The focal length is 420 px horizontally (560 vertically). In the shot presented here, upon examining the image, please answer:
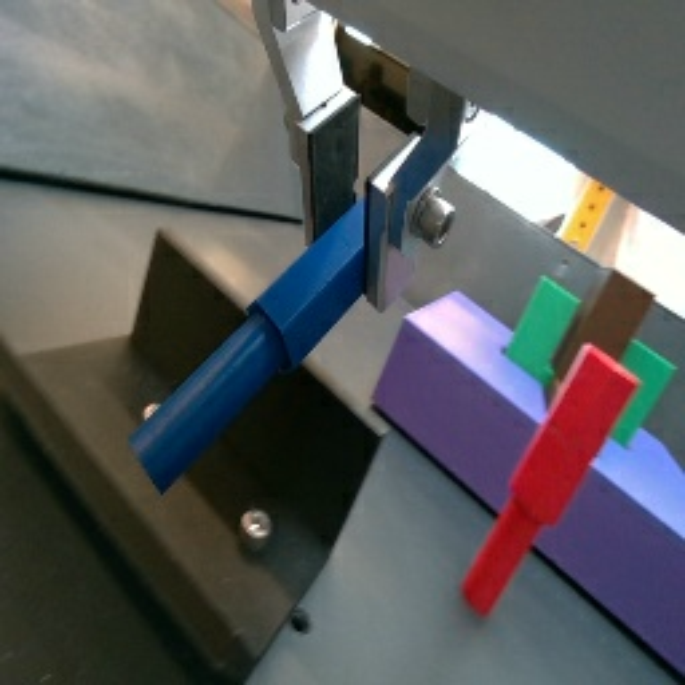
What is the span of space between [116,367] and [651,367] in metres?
0.343

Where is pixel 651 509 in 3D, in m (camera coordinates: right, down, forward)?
(0.172, 0.069, 0.225)

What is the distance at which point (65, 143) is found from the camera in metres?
0.295

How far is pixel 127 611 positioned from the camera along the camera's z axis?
0.114 meters

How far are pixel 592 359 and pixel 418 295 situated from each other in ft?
1.325

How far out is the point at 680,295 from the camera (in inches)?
19.49

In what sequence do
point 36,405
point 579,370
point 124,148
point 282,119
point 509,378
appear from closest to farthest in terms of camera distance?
point 36,405 → point 579,370 → point 509,378 → point 124,148 → point 282,119

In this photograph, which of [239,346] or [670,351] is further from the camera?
[670,351]

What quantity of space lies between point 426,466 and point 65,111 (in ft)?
1.035

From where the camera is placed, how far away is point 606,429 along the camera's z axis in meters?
0.158

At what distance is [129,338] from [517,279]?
46.9 centimetres

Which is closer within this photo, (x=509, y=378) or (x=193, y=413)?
(x=193, y=413)

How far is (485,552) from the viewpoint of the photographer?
0.613ft

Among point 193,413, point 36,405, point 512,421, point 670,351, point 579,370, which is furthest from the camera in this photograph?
point 670,351

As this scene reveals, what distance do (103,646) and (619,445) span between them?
33.6cm

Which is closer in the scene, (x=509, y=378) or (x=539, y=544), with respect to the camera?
(x=539, y=544)

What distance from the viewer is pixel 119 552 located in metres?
0.125

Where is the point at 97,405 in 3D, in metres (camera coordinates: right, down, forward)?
(-0.088, 0.018, 0.154)

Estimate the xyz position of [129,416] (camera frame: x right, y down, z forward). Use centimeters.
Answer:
(-7.8, 2.1, 15.9)

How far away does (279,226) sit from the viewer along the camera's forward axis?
53.3 cm

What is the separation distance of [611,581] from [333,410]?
0.637 ft

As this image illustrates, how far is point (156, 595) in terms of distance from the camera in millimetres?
120

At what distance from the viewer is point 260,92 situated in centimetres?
56.3
